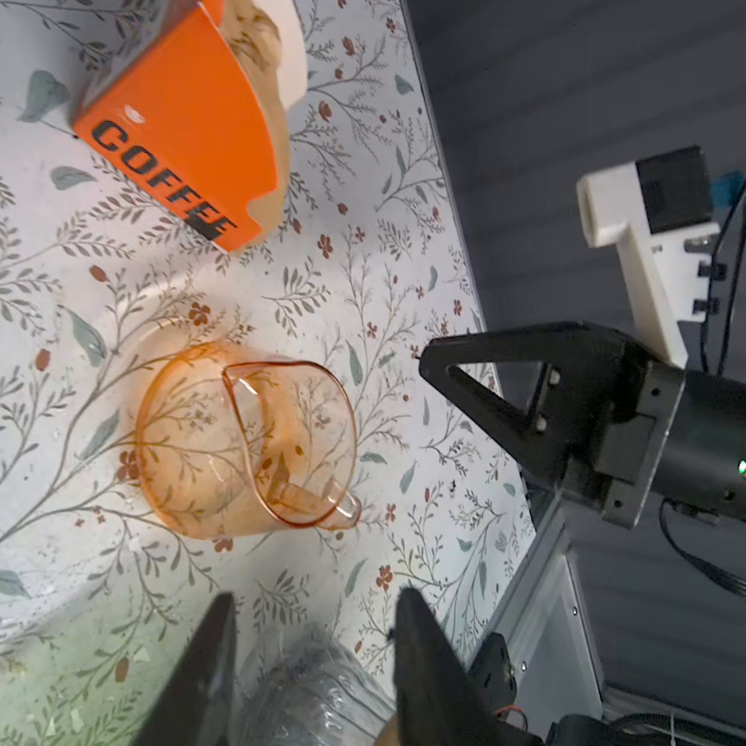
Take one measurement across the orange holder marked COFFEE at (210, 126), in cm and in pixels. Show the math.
True span: about 11.9 cm
Edge pixels: (154, 199), (297, 16)
Apparent span = sqrt((297 - 154)^2 + (199 - 16)^2) = 232 px
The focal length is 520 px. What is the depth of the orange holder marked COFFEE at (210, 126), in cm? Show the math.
Depth = focal length * true span / apparent span = 520 * 11.9 / 232 = 26.7 cm
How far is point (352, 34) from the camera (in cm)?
46.2
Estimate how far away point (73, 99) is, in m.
0.278
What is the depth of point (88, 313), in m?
0.272
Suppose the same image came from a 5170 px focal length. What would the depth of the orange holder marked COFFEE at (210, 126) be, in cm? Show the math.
Depth = focal length * true span / apparent span = 5170 * 11.9 / 232 = 265.2 cm
